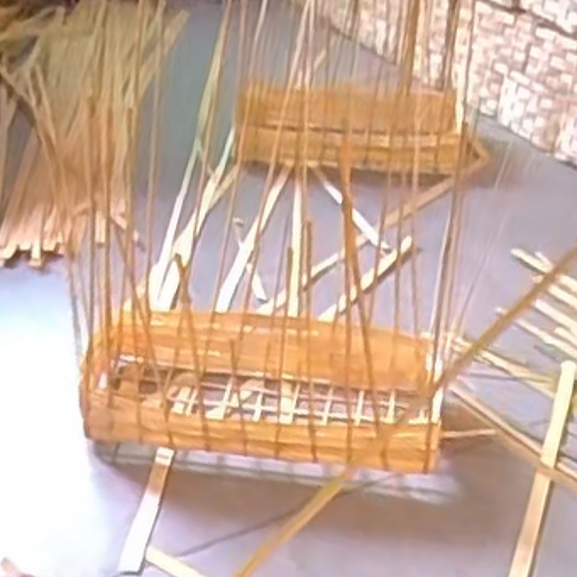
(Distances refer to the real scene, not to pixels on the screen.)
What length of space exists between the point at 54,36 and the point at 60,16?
14.9 centimetres

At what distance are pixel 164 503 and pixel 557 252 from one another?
79.2 cm

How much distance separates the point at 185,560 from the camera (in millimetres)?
995

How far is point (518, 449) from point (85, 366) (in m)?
0.528

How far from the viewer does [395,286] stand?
1.385m

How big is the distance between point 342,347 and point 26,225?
0.614 metres

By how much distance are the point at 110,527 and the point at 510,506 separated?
45.9 cm

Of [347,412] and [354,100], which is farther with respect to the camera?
[354,100]

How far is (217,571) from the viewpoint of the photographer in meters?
0.985

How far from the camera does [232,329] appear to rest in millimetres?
1268

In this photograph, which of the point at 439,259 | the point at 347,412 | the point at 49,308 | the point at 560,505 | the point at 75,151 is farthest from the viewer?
the point at 75,151

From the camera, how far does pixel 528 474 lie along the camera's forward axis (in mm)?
1124

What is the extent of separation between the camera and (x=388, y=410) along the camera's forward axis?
1209mm

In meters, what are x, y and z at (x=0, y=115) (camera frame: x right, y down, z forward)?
(-0.574, -0.341, 1.947)

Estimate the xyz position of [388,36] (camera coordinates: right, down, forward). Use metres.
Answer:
(0.220, -0.554, 2.209)

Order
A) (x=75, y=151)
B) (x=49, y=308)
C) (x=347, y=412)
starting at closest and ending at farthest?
(x=347, y=412)
(x=49, y=308)
(x=75, y=151)

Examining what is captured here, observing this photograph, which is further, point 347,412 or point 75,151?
point 75,151

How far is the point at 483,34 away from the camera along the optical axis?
193.2 cm

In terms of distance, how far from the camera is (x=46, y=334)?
133.1cm

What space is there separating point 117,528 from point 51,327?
1.216 feet

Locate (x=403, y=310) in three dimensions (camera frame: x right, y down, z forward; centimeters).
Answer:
(16.4, 3.3, 138.8)

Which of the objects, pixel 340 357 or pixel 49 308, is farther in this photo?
pixel 49 308

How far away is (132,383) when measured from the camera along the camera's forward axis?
4.066 feet
